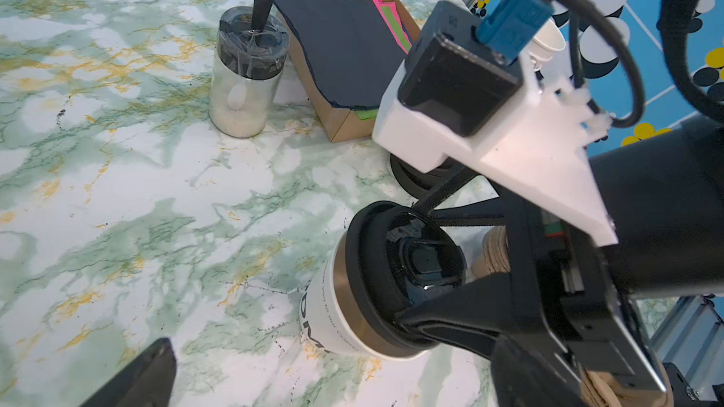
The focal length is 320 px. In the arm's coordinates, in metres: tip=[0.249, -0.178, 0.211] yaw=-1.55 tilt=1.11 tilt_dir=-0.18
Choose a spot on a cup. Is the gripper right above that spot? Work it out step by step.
Cup: at (326, 300)
Spot straight below the gripper: (228, 388)
Offset right in the image ≈ 0.044 m
Offset up in the image ≈ 0.044 m
Image right, in the arm's axes = (cos(yaw), sin(yaw)) = (cos(-1.55), sin(-1.55)) = (0.021, -1.000)
Image up, in the arm's axes = (-sin(yaw), cos(yaw)) = (1.000, 0.021)
Move = offset right · image right + offset up · image up = 0.044 · (0.021, -1.000) + 0.044 · (1.000, 0.021) = (0.045, -0.043) m
Target = tip + move = (0.249, -0.178) + (0.045, -0.043) = (0.294, -0.221) m
Length of the move = √(0.045² + (-0.043)²) = 0.062 m
Lined up (within 0.02 m)? 0.062 ≥ 0.02, so no
